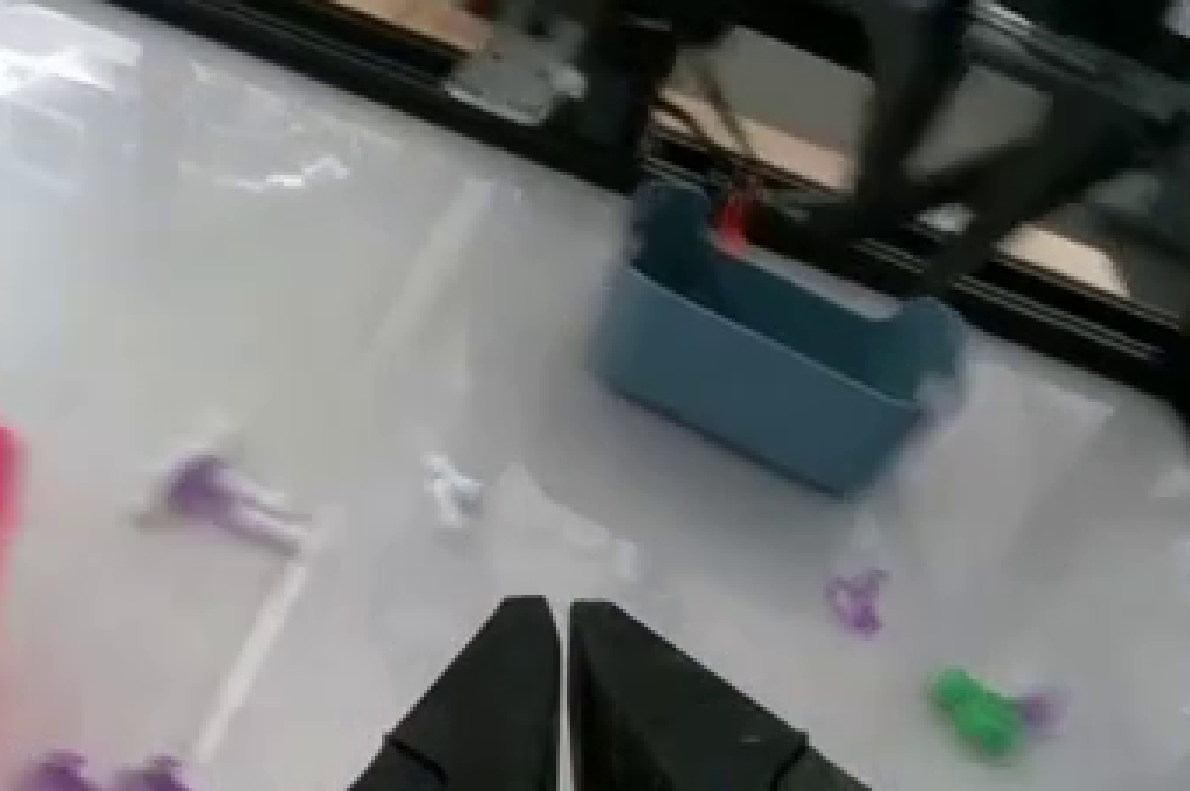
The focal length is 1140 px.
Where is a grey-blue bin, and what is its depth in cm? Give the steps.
Pixel: (782, 372)
Opposite edges: (621, 275), (925, 418)
Size in the image = √((925 - 621)² + (418 - 275)²) = 336 px
Real size ≈ 13.0 cm
Depth = focal length × real size / size in the image = 1140 × 13.0 / 336 = 44.1 cm
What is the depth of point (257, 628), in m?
0.35
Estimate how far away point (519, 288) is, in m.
0.53
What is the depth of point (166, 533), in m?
0.36
